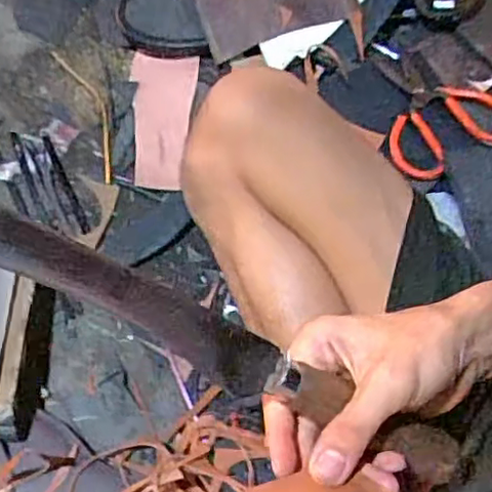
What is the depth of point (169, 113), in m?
0.825
